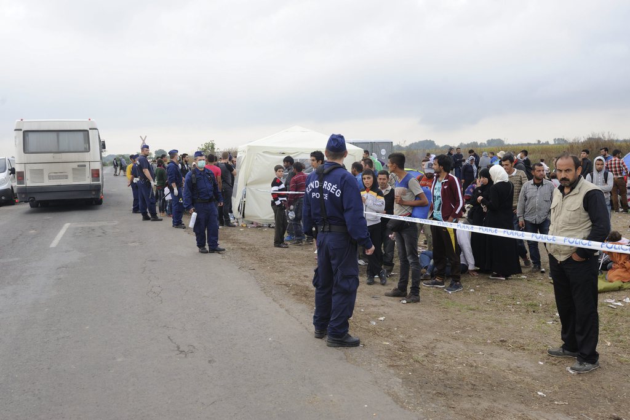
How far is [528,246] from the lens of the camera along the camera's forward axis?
902 centimetres

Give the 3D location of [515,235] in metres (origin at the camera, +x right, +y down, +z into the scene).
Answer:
(2.25, 0.29, 5.71)

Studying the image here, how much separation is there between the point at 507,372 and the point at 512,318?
6.15 ft

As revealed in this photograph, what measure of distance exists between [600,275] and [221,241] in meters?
7.97

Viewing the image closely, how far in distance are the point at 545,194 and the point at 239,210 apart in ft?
30.5

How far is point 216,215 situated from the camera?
10.5 meters

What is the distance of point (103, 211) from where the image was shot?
18.1 m

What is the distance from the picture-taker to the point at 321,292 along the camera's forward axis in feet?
17.7

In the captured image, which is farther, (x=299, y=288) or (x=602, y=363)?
(x=299, y=288)

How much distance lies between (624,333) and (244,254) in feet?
22.3

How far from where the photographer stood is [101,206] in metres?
19.8

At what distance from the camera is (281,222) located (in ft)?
38.1

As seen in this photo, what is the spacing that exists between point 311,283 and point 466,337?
3.01 meters

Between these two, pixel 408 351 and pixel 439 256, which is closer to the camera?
pixel 408 351

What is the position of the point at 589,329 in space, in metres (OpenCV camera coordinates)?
(2.46, 1.07, 4.59)

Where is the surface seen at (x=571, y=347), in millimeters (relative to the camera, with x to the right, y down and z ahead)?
(2462, 1318, 4906)

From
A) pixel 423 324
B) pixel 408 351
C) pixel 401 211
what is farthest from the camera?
pixel 401 211

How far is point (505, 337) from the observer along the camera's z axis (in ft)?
18.4

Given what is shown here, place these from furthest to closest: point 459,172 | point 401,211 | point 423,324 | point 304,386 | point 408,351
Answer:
point 459,172 → point 401,211 → point 423,324 → point 408,351 → point 304,386

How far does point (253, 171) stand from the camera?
15.0 metres

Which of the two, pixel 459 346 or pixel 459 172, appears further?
pixel 459 172

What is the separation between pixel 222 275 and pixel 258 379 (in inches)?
168

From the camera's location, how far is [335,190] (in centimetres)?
508
